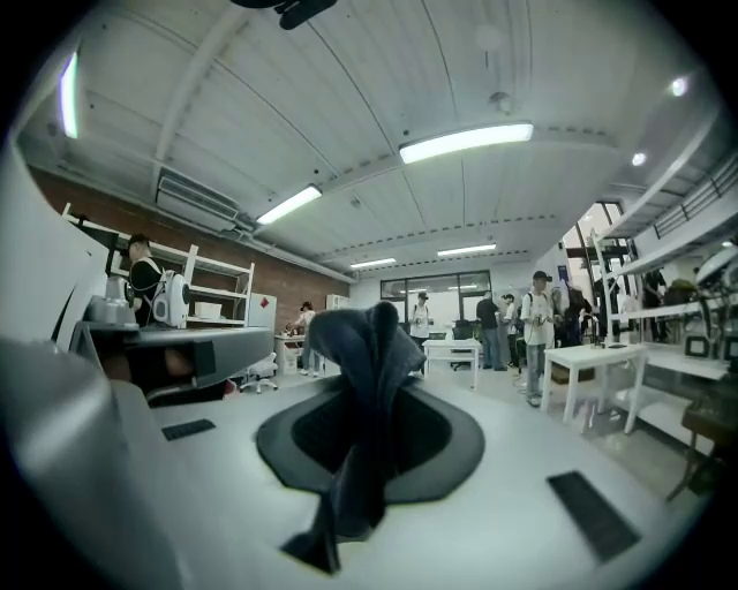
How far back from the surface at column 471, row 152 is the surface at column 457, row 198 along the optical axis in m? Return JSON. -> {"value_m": 0.83}
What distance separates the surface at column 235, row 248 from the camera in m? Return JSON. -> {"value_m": 2.84}
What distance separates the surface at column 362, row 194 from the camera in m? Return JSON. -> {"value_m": 2.32}
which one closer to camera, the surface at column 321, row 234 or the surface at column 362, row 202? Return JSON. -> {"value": "surface at column 362, row 202"}
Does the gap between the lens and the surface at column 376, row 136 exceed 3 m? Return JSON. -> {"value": false}
